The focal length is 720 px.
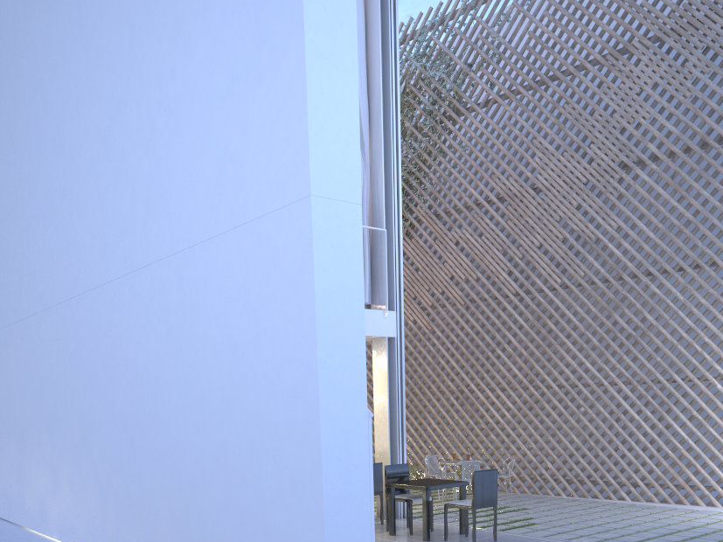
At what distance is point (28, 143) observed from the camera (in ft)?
14.7

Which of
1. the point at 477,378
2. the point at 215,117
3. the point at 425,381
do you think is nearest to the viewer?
the point at 215,117

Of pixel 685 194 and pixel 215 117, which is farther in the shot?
pixel 685 194

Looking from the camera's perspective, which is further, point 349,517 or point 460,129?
point 460,129

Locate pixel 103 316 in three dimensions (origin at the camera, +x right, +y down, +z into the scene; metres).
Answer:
(-1.24, 0.21, 3.62)

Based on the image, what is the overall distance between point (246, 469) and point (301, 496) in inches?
13.7

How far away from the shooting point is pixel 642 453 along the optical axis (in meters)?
5.38

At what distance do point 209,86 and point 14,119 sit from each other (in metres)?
2.34

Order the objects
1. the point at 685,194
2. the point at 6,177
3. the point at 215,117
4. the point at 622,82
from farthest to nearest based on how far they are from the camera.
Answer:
the point at 622,82, the point at 685,194, the point at 6,177, the point at 215,117

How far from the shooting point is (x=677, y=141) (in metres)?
5.73

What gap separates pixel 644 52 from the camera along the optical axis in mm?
5947

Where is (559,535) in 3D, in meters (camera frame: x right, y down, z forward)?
(1.16, 1.45, 3.96)

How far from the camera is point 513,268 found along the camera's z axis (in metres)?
6.44

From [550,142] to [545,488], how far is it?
8.92 ft

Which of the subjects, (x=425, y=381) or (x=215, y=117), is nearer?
(x=215, y=117)

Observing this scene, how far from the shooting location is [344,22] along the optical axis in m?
2.50

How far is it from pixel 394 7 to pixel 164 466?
344 centimetres

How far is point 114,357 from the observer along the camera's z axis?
139 inches

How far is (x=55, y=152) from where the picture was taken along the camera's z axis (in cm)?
411

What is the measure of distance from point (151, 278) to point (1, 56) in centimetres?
232

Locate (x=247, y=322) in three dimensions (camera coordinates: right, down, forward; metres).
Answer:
(-0.39, 0.17, 2.57)

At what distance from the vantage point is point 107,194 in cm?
357

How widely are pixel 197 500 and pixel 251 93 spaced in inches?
57.2
